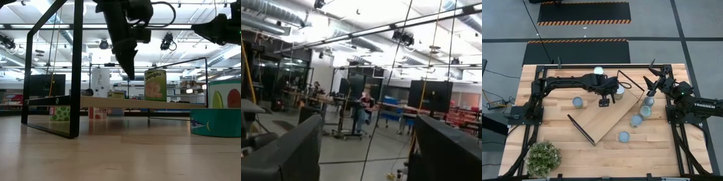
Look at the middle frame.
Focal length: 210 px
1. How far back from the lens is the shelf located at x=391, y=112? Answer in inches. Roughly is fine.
Depth: 233 inches.
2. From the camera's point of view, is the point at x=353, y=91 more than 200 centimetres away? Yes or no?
Yes
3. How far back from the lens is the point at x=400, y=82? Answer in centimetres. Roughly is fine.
It's 518 centimetres away.
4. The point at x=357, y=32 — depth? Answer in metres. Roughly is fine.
The point at x=357, y=32 sits about 4.52 metres away.
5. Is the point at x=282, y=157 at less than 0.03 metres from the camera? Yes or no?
No
